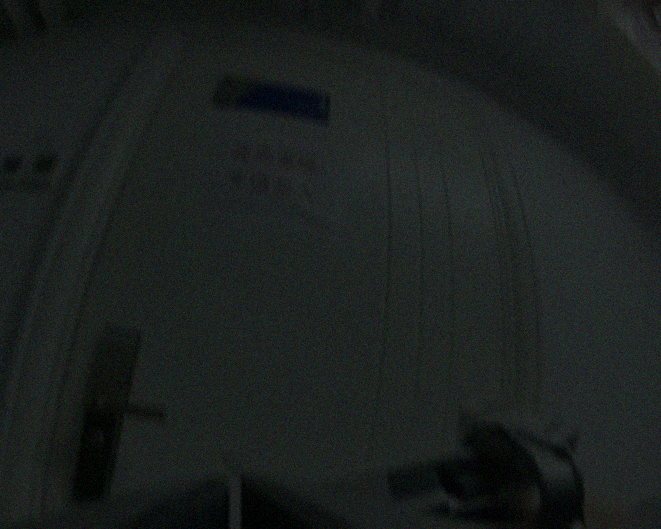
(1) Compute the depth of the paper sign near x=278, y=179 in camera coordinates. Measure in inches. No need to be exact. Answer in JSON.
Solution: {"result_in": 25}
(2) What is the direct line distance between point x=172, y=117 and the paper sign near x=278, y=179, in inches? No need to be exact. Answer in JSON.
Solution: {"result_in": 12}
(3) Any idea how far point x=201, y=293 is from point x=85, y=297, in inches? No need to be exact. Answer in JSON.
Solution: {"result_in": 9}
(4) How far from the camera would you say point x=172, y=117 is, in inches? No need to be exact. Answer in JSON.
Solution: {"result_in": 25}
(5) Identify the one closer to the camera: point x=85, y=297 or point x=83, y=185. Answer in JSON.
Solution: {"result": "point x=85, y=297"}
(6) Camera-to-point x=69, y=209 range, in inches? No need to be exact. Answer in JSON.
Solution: {"result_in": 18}
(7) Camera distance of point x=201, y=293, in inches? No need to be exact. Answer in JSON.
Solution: {"result_in": 19}
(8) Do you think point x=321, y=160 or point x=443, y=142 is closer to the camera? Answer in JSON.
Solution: {"result": "point x=321, y=160"}
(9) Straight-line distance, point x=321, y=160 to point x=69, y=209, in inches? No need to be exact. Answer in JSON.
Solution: {"result_in": 22}
